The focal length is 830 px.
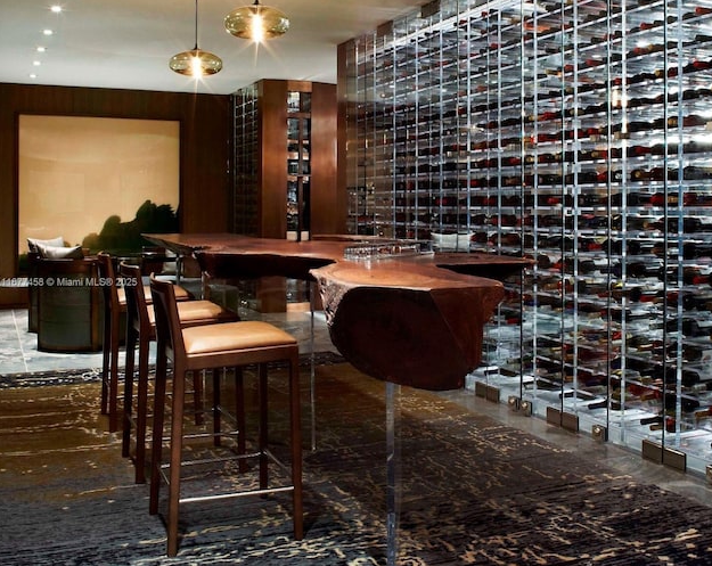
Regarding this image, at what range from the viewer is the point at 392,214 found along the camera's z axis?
6898 mm

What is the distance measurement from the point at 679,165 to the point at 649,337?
2.88 feet

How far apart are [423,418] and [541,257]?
1214 millimetres

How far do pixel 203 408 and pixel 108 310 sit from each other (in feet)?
2.73

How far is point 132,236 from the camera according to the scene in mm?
11467

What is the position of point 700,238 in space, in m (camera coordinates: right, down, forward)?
(1.64, -0.21, 3.94)

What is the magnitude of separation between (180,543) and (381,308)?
1.34m

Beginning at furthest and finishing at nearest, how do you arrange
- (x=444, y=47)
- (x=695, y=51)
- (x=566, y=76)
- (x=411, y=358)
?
(x=444, y=47), (x=566, y=76), (x=695, y=51), (x=411, y=358)

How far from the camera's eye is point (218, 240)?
4.95 meters

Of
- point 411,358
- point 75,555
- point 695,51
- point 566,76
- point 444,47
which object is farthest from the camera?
point 444,47

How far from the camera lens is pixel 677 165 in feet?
13.4

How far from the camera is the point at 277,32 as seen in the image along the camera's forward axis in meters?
4.62

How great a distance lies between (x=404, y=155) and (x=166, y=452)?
11.0 feet

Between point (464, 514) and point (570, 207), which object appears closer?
point (464, 514)

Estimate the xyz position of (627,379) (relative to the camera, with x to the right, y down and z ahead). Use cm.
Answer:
(144, 51, 438)

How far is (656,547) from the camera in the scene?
303 centimetres

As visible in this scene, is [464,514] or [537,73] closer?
[464,514]

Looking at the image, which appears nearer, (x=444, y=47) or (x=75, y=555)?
(x=75, y=555)

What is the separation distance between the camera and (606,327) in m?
4.52

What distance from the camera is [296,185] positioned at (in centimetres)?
1038

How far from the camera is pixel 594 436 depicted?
458 centimetres

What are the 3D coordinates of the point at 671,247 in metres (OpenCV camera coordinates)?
(1.56, -0.17, 4.08)

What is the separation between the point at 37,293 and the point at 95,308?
112cm
